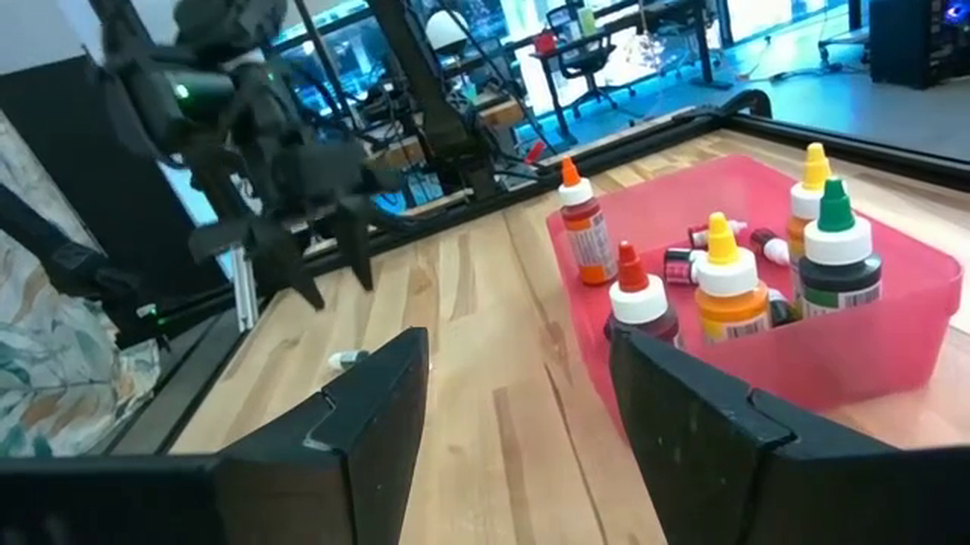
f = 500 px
**Question:** narrower than 21 millimetres, the red-filled bottle at pixel (584,220)? True or false?
**Answer:** False

**Question:** Please tell me how long the red-filled bottle at pixel (584,220) is. (in mm)
**Answer:** 117 millimetres

**Question:** what depth is the green cap at
(in mm)
**Answer:** 231 millimetres

